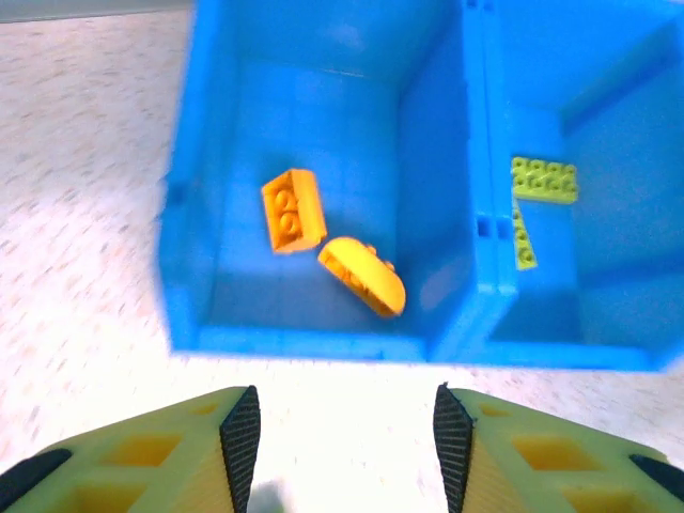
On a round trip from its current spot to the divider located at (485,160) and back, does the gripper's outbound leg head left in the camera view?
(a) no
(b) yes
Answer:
(a) no
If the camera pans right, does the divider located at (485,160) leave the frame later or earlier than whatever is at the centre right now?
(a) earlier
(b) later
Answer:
(b) later
